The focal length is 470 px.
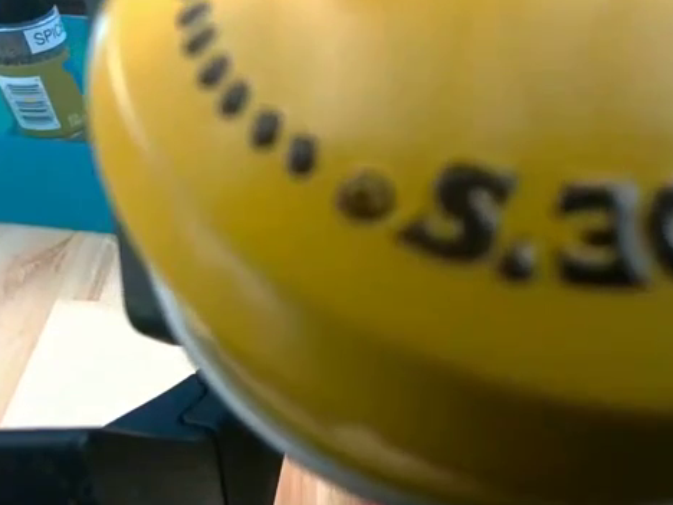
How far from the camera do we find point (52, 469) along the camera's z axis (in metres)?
0.036

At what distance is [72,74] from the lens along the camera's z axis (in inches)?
10.90

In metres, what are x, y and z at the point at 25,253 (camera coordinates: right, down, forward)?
(-0.168, 0.001, 0.259)

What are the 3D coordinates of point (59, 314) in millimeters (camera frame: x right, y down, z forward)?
(-136, 31, 236)

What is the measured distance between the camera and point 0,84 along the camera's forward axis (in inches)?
10.59

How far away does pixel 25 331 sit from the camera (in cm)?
22.8

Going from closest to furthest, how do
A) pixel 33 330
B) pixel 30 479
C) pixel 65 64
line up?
pixel 30 479, pixel 33 330, pixel 65 64

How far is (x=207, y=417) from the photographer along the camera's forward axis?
6.2 cm

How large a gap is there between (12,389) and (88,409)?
0.118ft

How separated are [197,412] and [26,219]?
0.843 ft

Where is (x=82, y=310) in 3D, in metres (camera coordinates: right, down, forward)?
(-0.126, 0.029, 0.238)

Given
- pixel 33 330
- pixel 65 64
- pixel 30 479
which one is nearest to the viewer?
pixel 30 479

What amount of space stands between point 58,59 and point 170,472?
293mm

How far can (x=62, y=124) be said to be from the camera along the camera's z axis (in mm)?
286

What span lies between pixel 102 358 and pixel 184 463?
0.200 metres

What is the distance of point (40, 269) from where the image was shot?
9.96 inches

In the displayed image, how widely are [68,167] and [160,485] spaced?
0.225 metres

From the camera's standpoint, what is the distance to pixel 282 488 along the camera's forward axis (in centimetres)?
18.8

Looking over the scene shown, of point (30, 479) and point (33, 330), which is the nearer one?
point (30, 479)

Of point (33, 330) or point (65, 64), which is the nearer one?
point (33, 330)

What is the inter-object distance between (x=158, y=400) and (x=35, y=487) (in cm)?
3.0

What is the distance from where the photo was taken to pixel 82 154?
0.721ft
